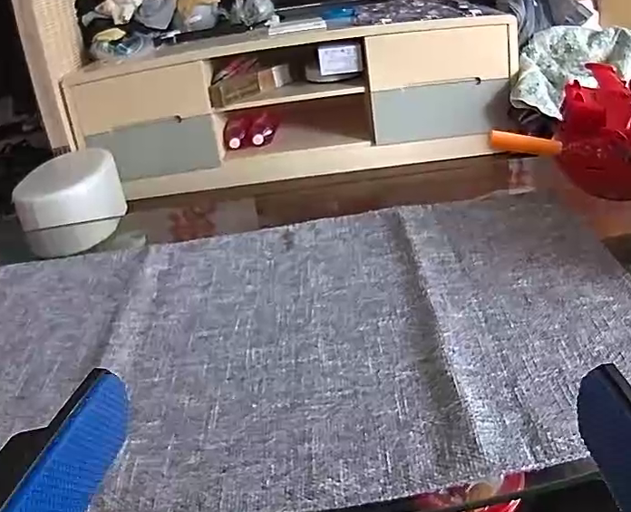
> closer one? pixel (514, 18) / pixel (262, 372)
pixel (262, 372)
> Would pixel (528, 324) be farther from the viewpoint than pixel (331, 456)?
yes
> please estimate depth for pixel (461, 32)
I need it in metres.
about 1.57 m
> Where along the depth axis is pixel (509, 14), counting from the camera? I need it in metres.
about 1.60 m
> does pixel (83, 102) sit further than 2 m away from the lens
no
